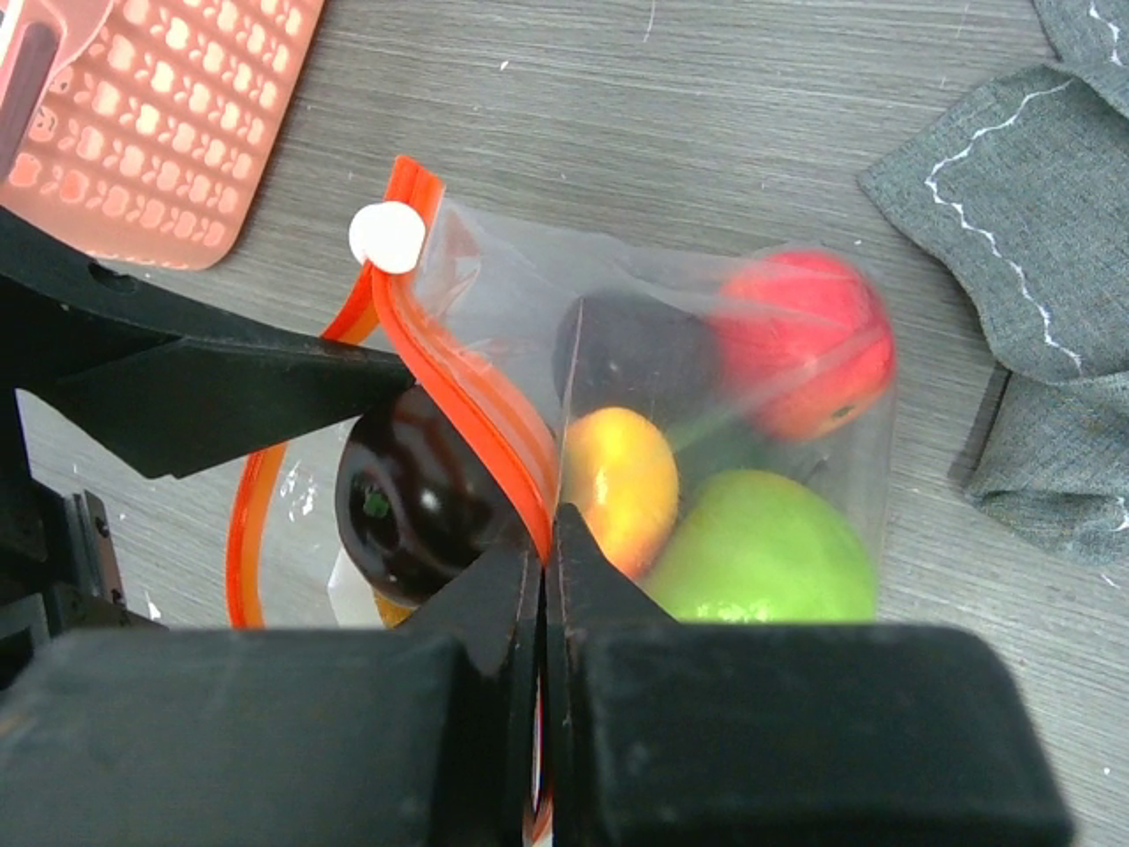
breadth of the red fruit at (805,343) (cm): 8
